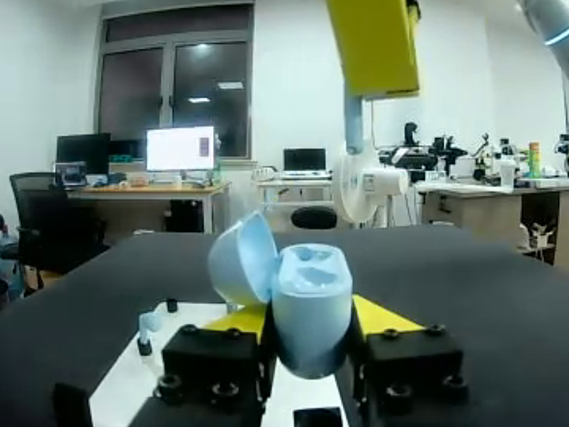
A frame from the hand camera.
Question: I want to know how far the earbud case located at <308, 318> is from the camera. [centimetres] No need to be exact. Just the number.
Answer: 9

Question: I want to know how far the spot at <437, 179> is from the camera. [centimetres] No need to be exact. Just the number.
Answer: 161

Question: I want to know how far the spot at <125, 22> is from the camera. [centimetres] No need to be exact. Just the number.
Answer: 270

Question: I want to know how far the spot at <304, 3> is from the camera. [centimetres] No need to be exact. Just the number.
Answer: 253

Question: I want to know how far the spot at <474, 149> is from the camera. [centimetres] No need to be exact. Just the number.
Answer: 255

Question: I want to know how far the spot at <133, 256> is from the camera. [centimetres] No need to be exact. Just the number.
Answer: 50

